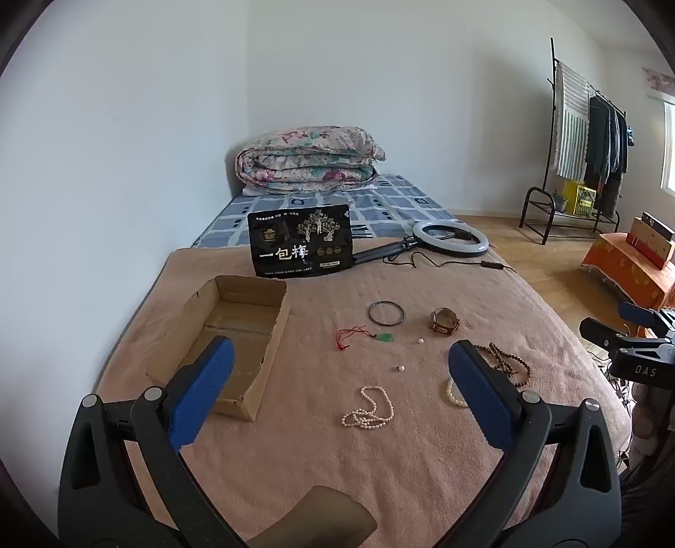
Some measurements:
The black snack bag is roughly one hundred fifty-eight millimetres across.
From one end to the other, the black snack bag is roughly two hundred thirty-four millimetres.
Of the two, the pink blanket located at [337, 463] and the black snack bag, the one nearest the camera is the pink blanket.
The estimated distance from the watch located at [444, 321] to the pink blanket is three hundred twenty-two millimetres.
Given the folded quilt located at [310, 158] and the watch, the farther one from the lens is the folded quilt.
